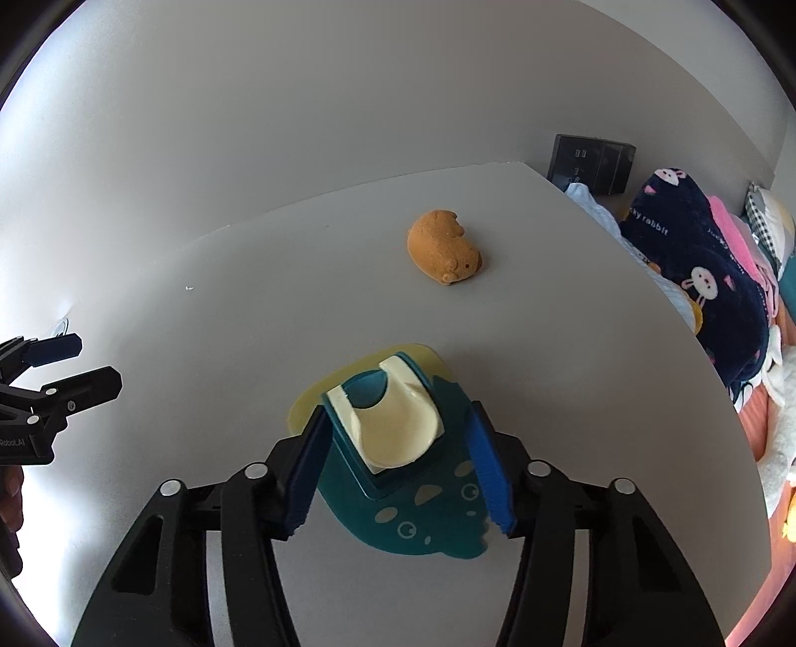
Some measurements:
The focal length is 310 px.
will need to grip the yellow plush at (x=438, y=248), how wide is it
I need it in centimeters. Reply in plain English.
Side to side, the width of the yellow plush at (x=438, y=248) is about 3.2 cm.

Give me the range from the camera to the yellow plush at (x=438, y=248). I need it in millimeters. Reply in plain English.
The yellow plush at (x=438, y=248) lies at roughly 162 mm from the camera.

